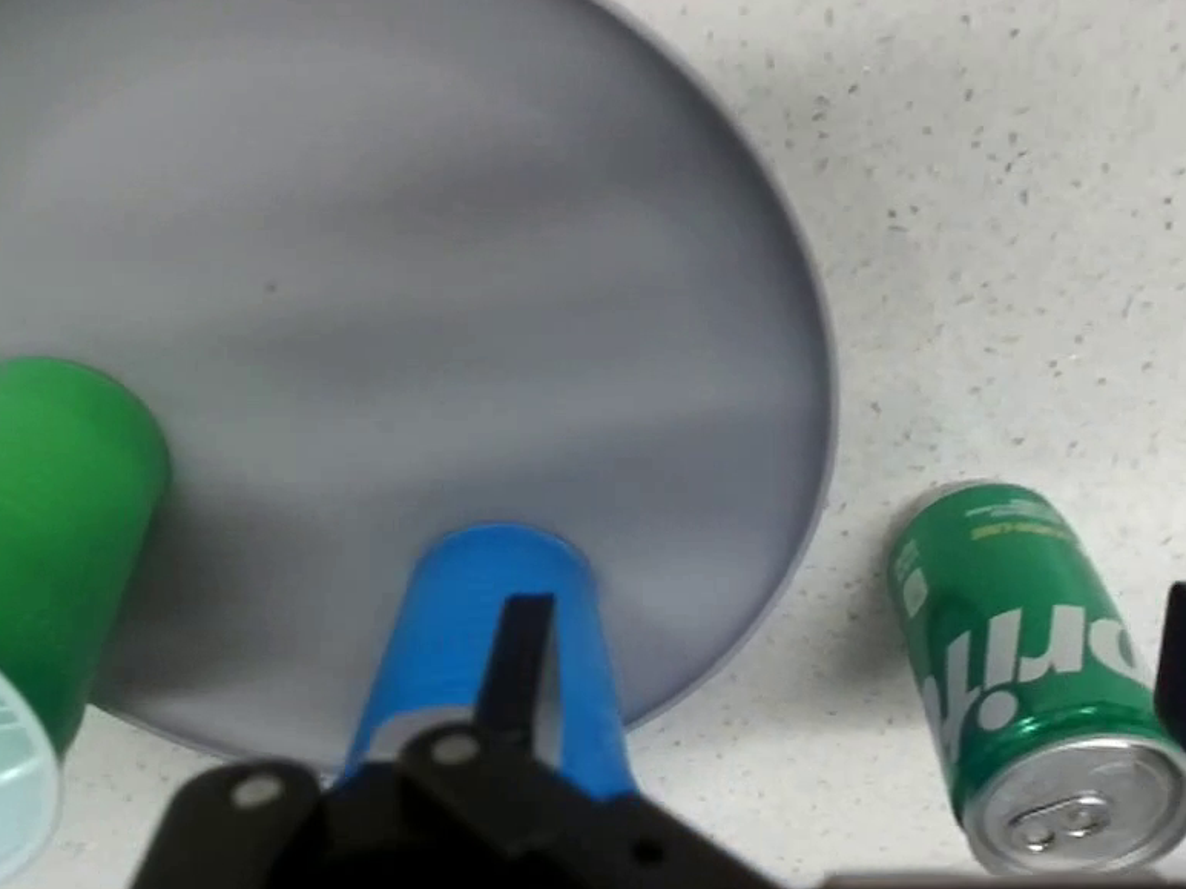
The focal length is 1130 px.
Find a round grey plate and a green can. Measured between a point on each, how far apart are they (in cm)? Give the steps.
Round grey plate: pixel (356, 198), depth ≈ 27.8 cm
Green can: pixel (1073, 793), depth ≈ 25.5 cm
Offset across the image ≈ 22.0 cm
Depth offset = 27.8 - 25.5 = 2.3 cm
Total distance = sqrt(offset across the image^2 + depth offset^2) = sqrt(22.0^2 + 2.3^2) = 22.1 cm
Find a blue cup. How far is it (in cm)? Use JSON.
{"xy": [493, 562], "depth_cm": 31.1}
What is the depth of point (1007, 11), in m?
0.26
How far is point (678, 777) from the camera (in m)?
0.39
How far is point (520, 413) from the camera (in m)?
0.31
